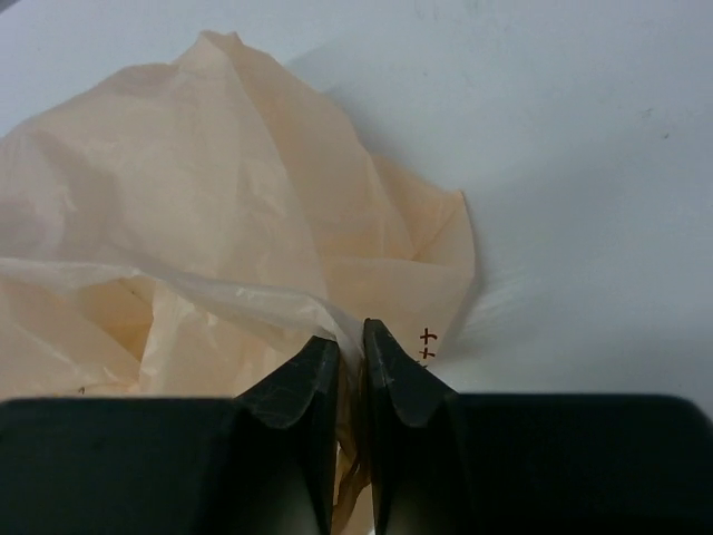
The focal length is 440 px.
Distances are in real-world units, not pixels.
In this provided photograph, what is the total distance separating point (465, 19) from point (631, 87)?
4.25 inches

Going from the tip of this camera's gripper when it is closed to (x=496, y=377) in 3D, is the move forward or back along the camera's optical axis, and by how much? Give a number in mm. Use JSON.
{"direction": "forward", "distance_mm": 96}

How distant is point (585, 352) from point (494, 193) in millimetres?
101

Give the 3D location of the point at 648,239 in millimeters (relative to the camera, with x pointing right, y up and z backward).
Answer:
(155, 14, -227)

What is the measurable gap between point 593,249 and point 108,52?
41.8 centimetres

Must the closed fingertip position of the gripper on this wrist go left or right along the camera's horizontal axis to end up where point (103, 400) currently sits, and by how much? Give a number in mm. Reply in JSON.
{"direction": "left", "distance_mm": 19}

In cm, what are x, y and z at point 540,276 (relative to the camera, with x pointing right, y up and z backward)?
(10.4, -0.6, -24.2)

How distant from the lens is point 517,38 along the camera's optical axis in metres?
0.265

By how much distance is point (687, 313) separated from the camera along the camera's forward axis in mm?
217

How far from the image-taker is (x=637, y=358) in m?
0.221

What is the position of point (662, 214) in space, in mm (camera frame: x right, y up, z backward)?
(162, 27, -226)

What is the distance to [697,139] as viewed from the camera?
22.5 centimetres

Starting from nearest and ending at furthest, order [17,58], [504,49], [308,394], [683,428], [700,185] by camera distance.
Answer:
[683,428], [308,394], [700,185], [504,49], [17,58]

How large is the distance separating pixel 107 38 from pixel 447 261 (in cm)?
36.6

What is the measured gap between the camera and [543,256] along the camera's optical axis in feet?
0.797

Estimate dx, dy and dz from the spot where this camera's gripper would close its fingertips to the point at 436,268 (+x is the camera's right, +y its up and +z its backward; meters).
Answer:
(0.046, 0.020, -0.093)

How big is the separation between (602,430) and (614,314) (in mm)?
229

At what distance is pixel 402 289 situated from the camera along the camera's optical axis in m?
0.237

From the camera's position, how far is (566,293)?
9.31 inches

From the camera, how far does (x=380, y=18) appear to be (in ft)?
0.979

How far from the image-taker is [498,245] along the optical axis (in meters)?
0.252

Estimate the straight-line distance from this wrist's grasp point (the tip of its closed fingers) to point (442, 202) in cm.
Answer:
13.5

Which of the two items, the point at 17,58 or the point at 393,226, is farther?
the point at 17,58

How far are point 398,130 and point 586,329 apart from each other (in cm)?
16.1

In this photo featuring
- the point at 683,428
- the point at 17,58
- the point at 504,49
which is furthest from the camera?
the point at 17,58

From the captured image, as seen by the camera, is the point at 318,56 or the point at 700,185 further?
the point at 318,56

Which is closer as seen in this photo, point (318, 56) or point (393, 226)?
point (393, 226)
